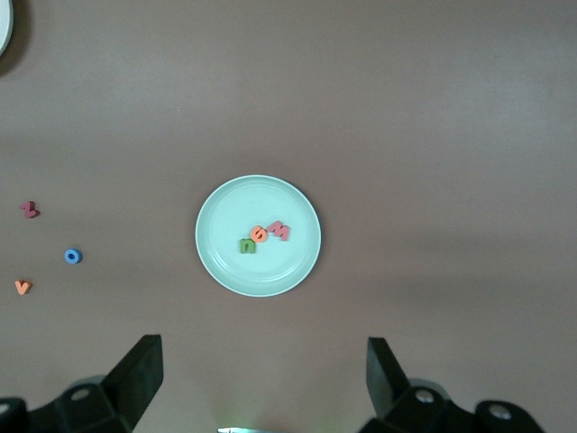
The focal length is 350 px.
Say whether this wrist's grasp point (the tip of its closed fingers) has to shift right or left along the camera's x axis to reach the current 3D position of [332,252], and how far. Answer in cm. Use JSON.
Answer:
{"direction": "right", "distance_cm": 7.9}

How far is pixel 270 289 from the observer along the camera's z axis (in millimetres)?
579

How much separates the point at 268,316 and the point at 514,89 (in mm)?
527

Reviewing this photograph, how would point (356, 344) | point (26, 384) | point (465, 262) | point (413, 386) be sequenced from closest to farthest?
point (413, 386)
point (465, 262)
point (356, 344)
point (26, 384)

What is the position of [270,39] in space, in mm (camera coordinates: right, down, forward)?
(-29, -265, 515)

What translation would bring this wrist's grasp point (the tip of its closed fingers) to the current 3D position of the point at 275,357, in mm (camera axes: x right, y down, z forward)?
(-17, 190, 459)

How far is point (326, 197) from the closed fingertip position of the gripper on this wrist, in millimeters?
412

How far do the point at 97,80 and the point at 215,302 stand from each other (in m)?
0.404

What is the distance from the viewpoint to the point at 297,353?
619 mm

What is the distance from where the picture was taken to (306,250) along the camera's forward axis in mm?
565

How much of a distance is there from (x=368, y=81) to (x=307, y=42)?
10.6 cm

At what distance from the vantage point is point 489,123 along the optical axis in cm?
52.5

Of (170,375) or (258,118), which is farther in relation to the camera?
(170,375)

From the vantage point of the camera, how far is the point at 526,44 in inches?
19.75

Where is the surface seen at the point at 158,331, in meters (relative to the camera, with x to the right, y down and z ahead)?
(-0.238, 0.204, 0.623)

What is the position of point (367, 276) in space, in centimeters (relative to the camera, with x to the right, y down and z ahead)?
(12.8, 9.8, 58.3)

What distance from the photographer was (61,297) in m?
0.617

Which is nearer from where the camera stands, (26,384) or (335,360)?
(335,360)

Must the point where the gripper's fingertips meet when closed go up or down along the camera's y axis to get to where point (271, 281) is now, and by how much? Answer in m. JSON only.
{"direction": "down", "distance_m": 0.047}

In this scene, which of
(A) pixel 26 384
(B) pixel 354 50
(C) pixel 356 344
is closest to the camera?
(B) pixel 354 50

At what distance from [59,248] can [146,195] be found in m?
0.189

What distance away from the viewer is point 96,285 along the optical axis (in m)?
0.610

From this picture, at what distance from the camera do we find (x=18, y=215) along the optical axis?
0.589 m

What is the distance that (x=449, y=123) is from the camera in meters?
0.528

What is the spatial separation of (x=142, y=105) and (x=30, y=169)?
22.3 cm

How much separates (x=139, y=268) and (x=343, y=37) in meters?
0.497

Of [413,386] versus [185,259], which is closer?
[413,386]
